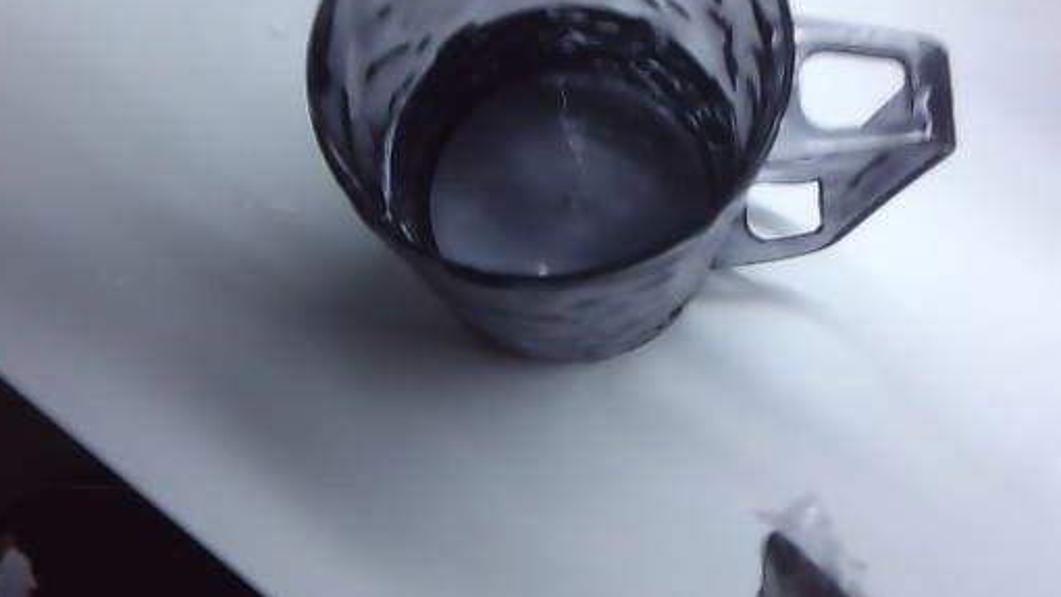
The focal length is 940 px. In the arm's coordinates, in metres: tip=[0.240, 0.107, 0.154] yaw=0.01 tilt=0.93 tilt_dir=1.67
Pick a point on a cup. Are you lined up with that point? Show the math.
Cup: pixel (556, 105)
Going straight down, the gripper lands at: (517, 541)
Offset right in the picture: about 0.010 m
Offset up in the picture: about 0.103 m
Picture right, in the arm's axes = (cos(yaw), sin(yaw)) = (cos(0.01), sin(0.01)) = (1.000, 0.010)
Picture up, in the arm's axes = (-sin(yaw), cos(yaw)) = (-0.010, 1.000)
Move = offset right * picture right + offset up * picture up = 0.010 * (1.000, 0.010) + 0.103 * (-0.010, 1.000) = (0.009, 0.103) m
Target = tip + move = (0.240, 0.107) + (0.009, 0.103) = (0.249, 0.210) m
Length of the move = sqrt(0.009^2 + 0.103^2) = 0.103 m
Lined up (within 0.02 m)? 0.103 >= 0.02, so no
